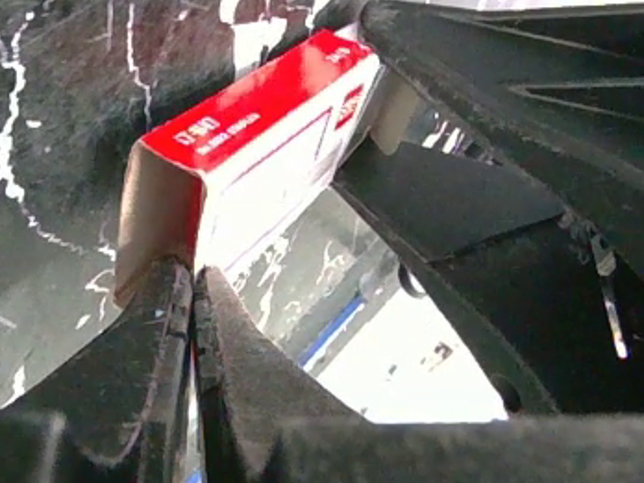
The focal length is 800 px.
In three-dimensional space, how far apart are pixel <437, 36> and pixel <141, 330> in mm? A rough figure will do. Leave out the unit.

108

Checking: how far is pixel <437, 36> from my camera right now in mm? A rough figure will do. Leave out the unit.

181

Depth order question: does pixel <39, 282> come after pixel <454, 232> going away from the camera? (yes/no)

No.

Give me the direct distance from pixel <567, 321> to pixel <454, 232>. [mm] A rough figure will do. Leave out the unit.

33

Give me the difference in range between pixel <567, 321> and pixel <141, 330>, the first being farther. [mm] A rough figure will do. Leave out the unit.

97

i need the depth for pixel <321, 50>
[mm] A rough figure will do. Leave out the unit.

171

